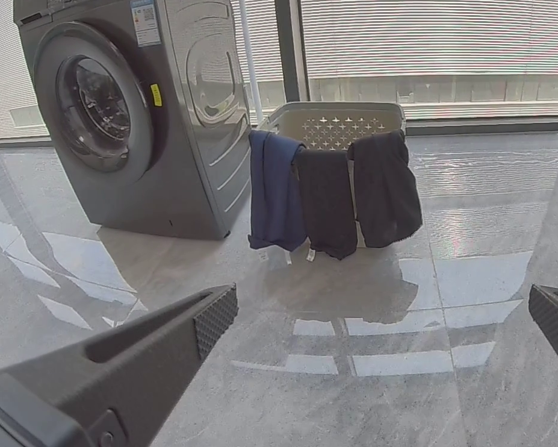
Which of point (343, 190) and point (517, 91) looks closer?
point (343, 190)

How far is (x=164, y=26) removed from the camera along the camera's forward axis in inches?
24.39

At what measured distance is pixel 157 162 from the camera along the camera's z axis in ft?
2.85

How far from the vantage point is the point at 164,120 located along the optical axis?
0.77 meters

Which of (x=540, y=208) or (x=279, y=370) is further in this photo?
(x=540, y=208)

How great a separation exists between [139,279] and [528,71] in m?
1.77

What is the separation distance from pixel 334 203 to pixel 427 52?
93.8 centimetres

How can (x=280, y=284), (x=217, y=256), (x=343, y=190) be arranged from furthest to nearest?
(x=217, y=256) > (x=280, y=284) > (x=343, y=190)

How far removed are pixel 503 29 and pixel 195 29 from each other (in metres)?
1.27

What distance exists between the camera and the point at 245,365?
0.70 metres

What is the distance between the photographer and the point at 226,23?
2.837ft

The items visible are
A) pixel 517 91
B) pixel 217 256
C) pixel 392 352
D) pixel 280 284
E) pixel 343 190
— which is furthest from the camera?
pixel 517 91

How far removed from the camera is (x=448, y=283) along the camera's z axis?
71.7 centimetres

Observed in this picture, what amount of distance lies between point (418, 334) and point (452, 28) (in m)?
1.22

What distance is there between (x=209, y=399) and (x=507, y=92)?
162.2cm

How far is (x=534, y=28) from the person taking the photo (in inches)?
35.06

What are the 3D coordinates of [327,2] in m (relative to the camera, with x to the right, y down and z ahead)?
(0.161, -0.924, 1.109)

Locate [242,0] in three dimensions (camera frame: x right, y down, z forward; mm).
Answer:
(-211, -925, 1155)

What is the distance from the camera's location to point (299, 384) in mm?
640

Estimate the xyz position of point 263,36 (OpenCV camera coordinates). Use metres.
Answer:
(-0.106, -0.808, 1.251)

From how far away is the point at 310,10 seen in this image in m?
1.15

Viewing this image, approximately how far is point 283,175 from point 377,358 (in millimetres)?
442

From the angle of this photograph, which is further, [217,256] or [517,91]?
[517,91]
